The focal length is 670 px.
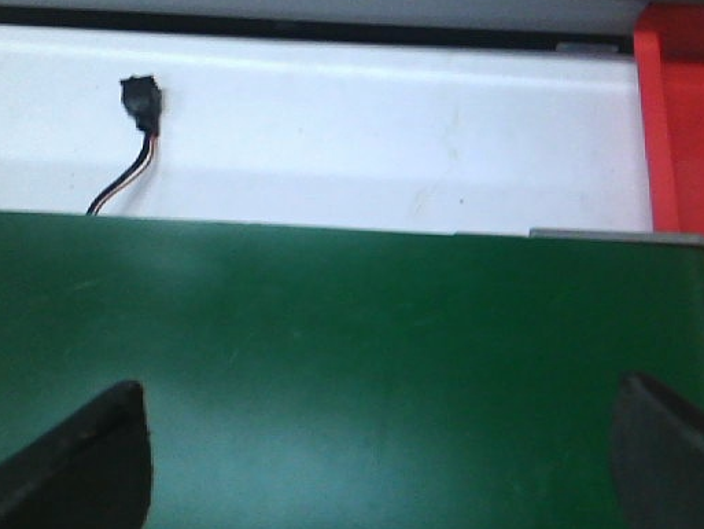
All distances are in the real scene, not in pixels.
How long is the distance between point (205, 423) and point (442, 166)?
0.662 feet

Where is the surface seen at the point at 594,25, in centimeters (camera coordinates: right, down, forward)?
(15.1, -14.9, 41.4)

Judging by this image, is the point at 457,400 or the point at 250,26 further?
the point at 250,26

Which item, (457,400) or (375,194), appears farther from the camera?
(375,194)

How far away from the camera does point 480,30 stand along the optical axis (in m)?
0.43

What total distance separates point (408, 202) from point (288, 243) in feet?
0.34

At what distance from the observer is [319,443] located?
0.26 m

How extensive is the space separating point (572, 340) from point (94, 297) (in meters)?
0.20

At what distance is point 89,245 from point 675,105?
334 millimetres

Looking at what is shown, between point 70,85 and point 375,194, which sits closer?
point 375,194

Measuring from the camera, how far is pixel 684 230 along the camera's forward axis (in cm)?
36.2

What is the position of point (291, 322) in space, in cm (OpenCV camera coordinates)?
(-2.5, 2.4, 28.5)

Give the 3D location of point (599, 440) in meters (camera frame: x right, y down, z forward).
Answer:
(0.093, 0.066, 0.256)

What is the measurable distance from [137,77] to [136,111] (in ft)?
0.08

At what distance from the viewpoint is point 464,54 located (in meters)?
0.43

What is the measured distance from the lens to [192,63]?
43.7 cm

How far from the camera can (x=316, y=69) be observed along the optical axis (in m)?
0.43

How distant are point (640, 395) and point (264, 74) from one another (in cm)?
37.1

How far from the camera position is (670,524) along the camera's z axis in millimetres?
94

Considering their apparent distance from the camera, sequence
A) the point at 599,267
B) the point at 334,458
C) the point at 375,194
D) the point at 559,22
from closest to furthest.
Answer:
1. the point at 334,458
2. the point at 599,267
3. the point at 375,194
4. the point at 559,22

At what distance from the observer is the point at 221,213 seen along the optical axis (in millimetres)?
386

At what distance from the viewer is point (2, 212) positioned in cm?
31.6

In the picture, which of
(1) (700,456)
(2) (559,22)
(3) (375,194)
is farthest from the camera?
(2) (559,22)
